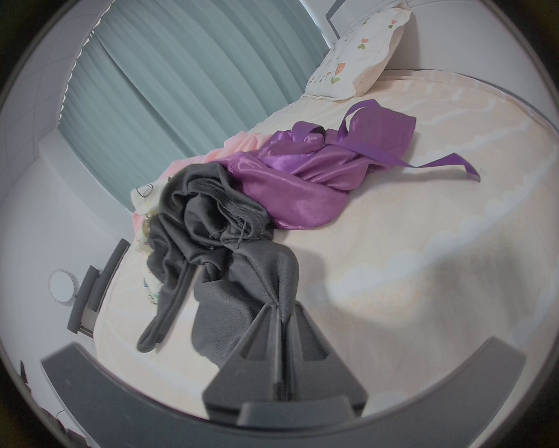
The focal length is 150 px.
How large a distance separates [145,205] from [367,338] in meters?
0.274

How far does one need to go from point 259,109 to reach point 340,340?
148.8cm

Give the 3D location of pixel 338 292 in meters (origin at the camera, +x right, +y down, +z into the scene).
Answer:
(0.037, 0.043, 0.087)

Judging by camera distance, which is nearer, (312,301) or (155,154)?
(312,301)

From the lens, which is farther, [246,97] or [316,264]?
[246,97]

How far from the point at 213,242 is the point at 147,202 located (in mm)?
127

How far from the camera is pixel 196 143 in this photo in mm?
1295

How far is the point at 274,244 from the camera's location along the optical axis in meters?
0.109

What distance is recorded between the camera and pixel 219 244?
0.156 metres

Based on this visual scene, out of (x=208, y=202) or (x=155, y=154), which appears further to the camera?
(x=155, y=154)

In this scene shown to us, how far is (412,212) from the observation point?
0.285 ft

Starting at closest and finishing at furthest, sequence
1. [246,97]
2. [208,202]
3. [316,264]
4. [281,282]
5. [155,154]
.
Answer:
[281,282] < [316,264] < [208,202] < [246,97] < [155,154]

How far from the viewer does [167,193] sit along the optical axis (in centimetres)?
15.7

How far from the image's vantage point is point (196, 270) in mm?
184

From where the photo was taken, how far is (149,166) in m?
1.421

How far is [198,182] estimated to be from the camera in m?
0.150

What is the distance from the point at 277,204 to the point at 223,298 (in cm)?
8.3

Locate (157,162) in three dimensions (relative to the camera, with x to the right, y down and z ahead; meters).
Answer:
(-1.427, -0.726, 1.401)

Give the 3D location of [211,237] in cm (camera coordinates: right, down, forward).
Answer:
(-7.4, 1.5, 15.7)

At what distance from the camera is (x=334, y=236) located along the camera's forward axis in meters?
0.114

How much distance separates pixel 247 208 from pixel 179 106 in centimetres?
163.7

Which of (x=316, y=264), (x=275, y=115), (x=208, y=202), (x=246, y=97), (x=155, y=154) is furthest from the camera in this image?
(x=155, y=154)

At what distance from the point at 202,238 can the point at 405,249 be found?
0.181 metres
